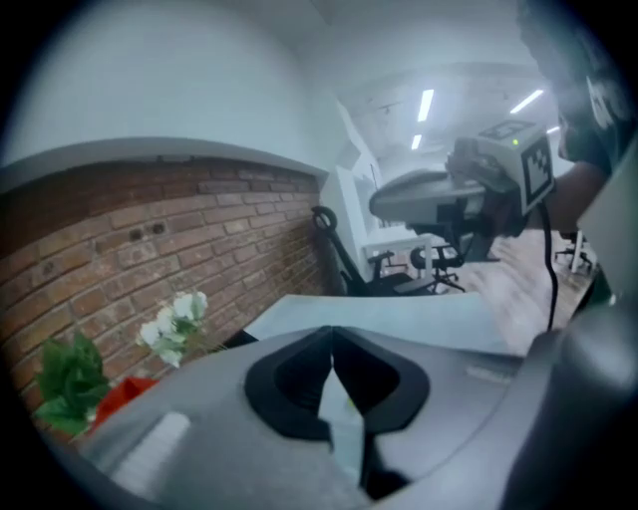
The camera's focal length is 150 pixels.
Distance of the spot at pixel <259, 255> from the lens?
623 mm
Give me the range from the camera to the spot at pixel <405, 266>.
2110 mm
Estimate the real-world distance between the spot at pixel <334, 289> and the spot at pixel <315, 162>.
936 mm
How much extra depth does the spot at pixel <218, 267> have over the spot at pixel <409, 189>?
336 mm
How far off is the spot at pixel <259, 255> from the spot at pixel <405, 266>?
2118 mm
So how far is the spot at pixel <218, 267> from the spot at pixel <409, 189>?
574 mm
